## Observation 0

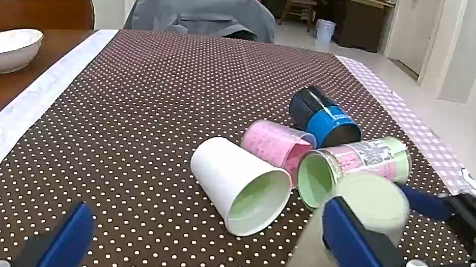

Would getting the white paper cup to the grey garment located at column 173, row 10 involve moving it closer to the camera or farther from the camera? farther
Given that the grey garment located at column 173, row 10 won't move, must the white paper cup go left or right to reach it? left
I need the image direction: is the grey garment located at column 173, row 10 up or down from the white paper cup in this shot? up
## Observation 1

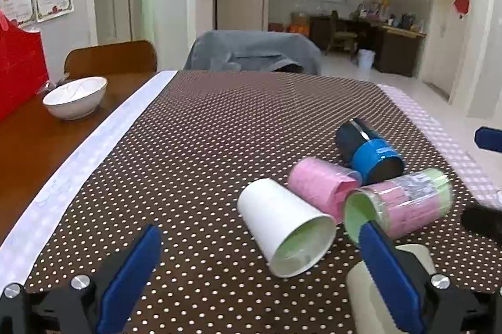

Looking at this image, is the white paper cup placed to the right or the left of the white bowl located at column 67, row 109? right
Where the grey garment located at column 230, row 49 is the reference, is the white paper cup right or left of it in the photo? right
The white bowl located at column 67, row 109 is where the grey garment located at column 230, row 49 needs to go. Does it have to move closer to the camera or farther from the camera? closer
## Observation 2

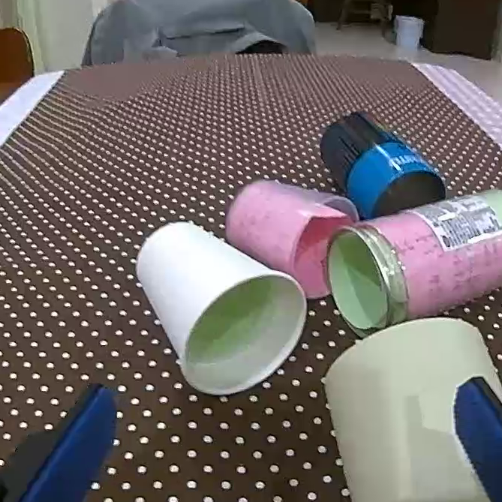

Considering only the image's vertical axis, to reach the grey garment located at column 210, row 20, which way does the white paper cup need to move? up
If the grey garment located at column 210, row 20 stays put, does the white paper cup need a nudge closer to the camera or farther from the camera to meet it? farther
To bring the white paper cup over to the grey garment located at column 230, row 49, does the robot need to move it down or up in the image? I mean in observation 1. up
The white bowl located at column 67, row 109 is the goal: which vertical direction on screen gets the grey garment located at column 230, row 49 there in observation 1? down
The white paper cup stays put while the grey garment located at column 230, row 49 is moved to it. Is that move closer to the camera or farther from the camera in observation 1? closer
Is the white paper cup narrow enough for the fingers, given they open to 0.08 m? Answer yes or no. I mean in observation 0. yes
